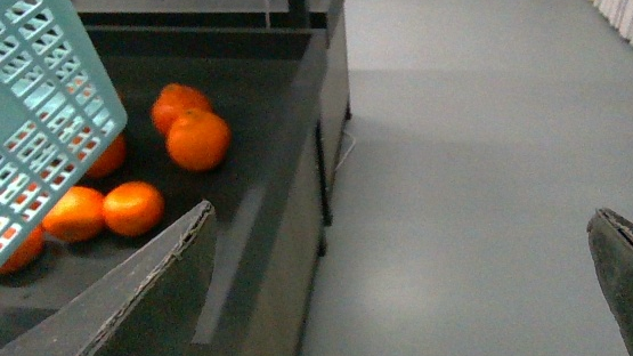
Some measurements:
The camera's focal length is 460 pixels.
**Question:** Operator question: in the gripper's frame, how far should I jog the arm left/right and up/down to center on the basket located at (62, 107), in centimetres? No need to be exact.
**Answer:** left by 25 centimeters, down by 10 centimeters

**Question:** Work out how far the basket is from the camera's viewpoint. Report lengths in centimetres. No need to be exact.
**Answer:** around 36 centimeters

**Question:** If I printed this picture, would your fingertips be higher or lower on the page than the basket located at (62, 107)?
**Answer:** lower

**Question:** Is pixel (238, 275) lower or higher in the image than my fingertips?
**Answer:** lower

